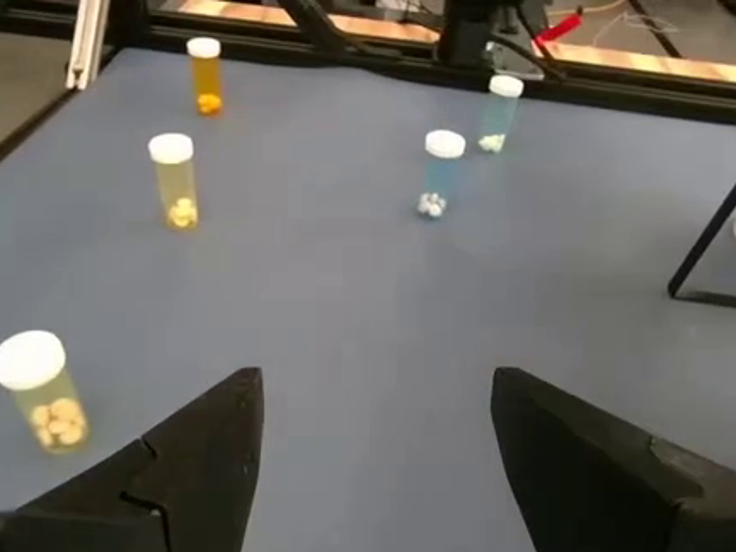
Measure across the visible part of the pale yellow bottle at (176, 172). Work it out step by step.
Actual size ≈ 6.4 cm
Endpoints: (168, 133), (188, 228)
Apparent size = √((188 - 168)² + (228 - 133)²) = 97 px
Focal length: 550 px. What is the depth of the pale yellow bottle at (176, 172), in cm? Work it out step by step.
Distance = focal length · actual size / apparent size = 550 · 6.4 / 97 = 36.3 cm
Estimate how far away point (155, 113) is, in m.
0.504
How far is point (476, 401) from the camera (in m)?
0.301
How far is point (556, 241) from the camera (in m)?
0.408
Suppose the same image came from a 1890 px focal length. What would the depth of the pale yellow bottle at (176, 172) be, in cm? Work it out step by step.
Distance = focal length · actual size / apparent size = 1890 · 6.4 / 97 = 124.7 cm
